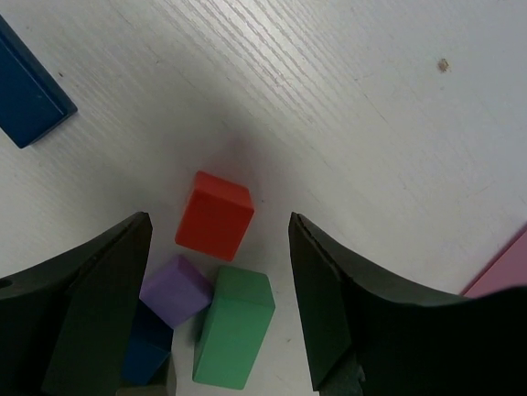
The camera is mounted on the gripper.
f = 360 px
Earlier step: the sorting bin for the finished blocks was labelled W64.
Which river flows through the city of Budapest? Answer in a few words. The Danube
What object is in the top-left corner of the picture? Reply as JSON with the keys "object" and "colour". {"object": "block", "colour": "blue"}
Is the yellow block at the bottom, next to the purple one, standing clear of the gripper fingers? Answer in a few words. That block is green, not yellow.
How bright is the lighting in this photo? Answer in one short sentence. The lighting is rather dim, leaving the gripper fingers almost black.
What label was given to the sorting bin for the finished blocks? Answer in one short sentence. The sorting bin was labelled W64.
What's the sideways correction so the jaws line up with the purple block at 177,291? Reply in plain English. To line the gripper up with the purple block at 177,291, it needs to move 1.0in to the left.
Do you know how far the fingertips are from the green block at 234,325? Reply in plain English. The distance from the fingertips to the green block at 234,325 is 2.7in.
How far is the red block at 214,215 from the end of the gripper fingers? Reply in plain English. Straight-line range from the fingertips to the red block at 214,215: 0.6in.
